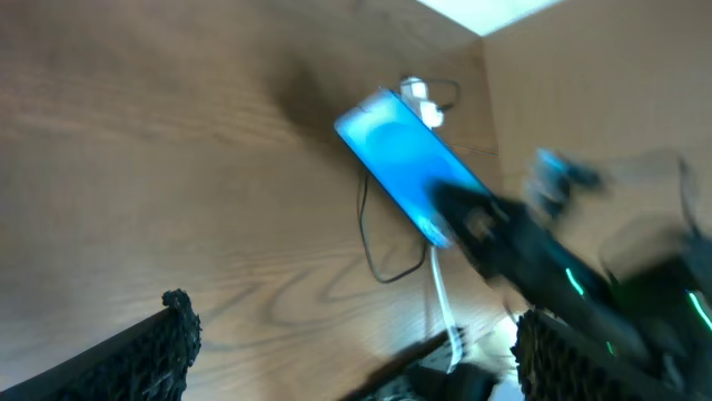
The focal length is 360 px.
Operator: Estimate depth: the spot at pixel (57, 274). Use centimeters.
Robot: about 32.0 cm
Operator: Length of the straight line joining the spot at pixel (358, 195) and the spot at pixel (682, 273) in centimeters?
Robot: about 44.1 cm
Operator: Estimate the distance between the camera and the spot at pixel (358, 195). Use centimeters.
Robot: about 61.7 cm
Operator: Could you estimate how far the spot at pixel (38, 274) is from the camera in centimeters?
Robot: about 31.1 cm
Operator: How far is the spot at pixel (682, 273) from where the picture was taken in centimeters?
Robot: about 23.7 cm
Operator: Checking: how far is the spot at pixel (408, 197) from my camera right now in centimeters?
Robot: about 35.7 cm
